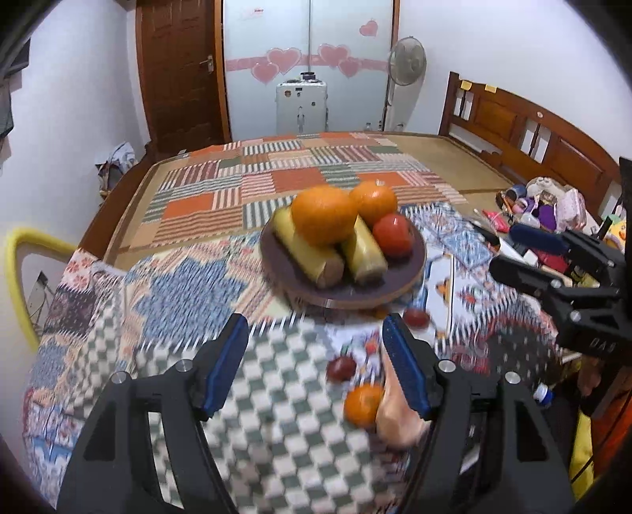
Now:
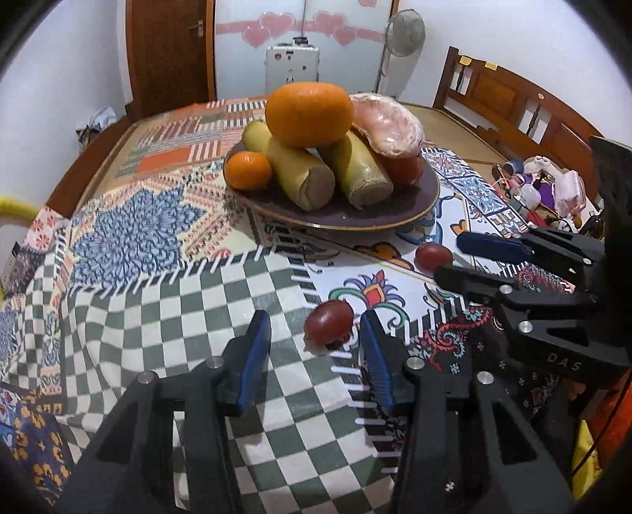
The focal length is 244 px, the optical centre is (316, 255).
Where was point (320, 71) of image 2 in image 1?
[329, 106]
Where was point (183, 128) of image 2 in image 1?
[204, 172]
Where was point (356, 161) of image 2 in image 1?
[360, 249]
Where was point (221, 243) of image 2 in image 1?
[265, 311]
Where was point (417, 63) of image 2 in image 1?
[421, 89]
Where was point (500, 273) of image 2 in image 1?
[474, 325]
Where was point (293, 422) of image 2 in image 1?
[319, 428]
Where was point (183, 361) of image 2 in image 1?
[247, 396]
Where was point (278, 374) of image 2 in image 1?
[309, 401]
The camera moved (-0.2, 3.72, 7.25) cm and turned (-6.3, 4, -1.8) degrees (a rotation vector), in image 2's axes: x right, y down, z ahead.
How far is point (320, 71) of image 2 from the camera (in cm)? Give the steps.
Match in image 1: (329, 106)
Lens distortion: too large to triangulate
Depth by eye ~ 161.9 cm
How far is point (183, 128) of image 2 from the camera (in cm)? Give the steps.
Match in image 1: (204, 172)
Lens distortion: too large to triangulate
Depth by eye ~ 73.8 cm
